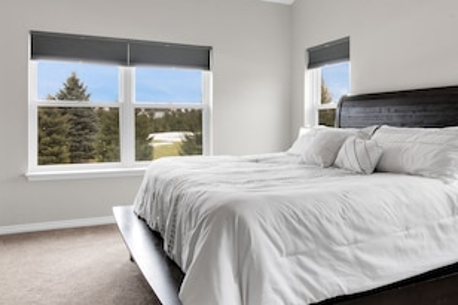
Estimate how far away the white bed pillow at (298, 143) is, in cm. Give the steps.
Edges: (311, 126), (293, 155)
True size: about 30.4 cm
Size in pixels = sqrt((311 - 293)^2 + (155 - 126)^2) = 34 px
Focal length: about 400 px
Distance = focal length * true size / size in pixels = 400 * 30.4 / 34 = 357.6 cm
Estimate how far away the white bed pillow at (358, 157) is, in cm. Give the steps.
Edges: (339, 149), (378, 161)
True size: about 28.7 cm
Size in pixels = sqrt((378 - 339)^2 + (161 - 149)^2) = 41 px
Distance = focal length * true size / size in pixels = 400 * 28.7 / 41 = 280.0 cm
